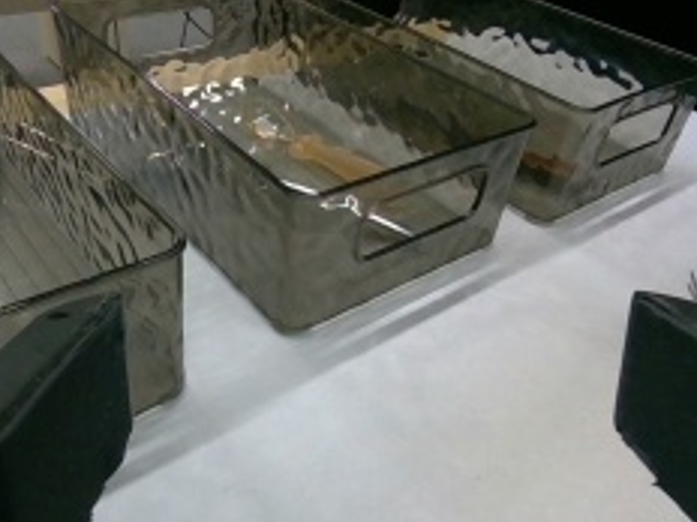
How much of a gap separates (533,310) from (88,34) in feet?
0.923

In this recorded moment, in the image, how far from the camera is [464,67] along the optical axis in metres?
0.402

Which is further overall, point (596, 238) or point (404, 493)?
point (596, 238)

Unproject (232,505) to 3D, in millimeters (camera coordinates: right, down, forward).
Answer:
(-41, 87, 227)

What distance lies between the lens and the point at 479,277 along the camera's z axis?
0.352 metres

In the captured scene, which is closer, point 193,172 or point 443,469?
point 443,469

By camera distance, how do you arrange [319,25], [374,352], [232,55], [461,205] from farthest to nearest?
[232,55]
[319,25]
[461,205]
[374,352]

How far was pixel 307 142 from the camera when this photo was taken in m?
0.436

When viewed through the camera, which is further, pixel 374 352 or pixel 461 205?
pixel 461 205

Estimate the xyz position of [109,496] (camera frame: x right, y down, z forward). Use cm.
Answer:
(-8.4, 8.3, 22.4)

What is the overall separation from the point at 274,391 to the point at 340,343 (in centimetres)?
4.2

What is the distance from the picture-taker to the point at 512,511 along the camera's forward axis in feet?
0.787

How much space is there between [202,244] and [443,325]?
0.128 metres

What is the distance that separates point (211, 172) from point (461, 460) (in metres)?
0.165

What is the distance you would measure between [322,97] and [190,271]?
0.191 metres

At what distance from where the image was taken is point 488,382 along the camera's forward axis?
291mm

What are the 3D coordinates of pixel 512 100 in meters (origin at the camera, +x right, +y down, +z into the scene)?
(0.094, -0.093, 0.383)

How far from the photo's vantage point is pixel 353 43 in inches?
16.51

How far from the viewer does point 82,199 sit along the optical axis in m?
0.291

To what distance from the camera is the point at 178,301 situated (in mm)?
230

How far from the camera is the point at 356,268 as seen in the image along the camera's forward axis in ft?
0.974

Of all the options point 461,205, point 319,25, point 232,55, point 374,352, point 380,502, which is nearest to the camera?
point 380,502

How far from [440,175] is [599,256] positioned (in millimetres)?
137
